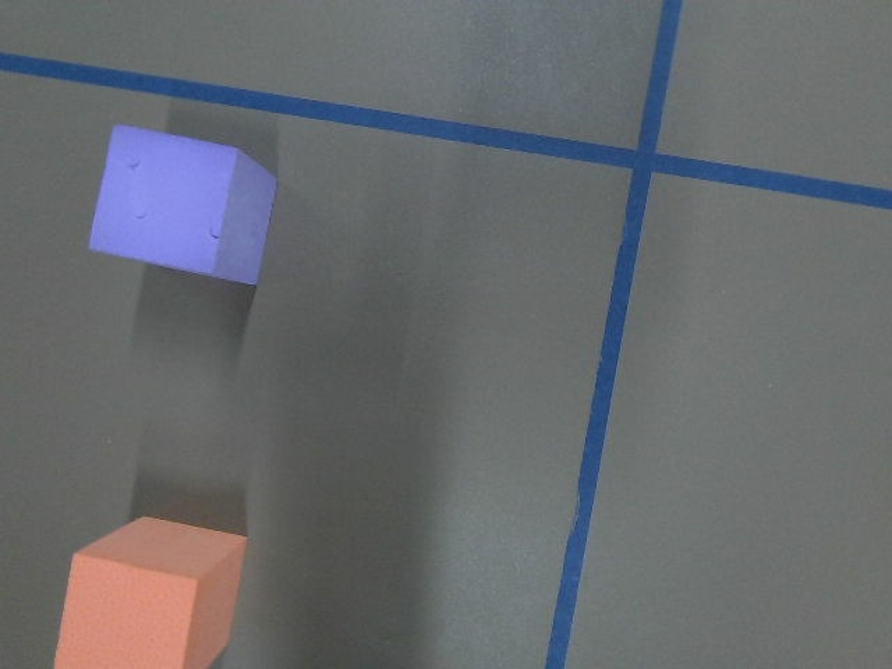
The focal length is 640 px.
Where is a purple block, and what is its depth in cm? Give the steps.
Pixel: (184, 202)
Endpoints: (102, 186), (268, 221)
Size in pixels = √((268 - 102)² + (221 - 186)²) = 170 px
Actual size ≈ 8.1 cm
Distance from the camera = focal length × actual size / size in pixels = 640 × 8.1 / 170 = 30.5 cm
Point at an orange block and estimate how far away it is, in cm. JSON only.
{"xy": [154, 588], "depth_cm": 29.4}
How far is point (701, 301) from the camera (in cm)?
34.5
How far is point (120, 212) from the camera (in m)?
0.298
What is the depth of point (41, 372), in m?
0.361
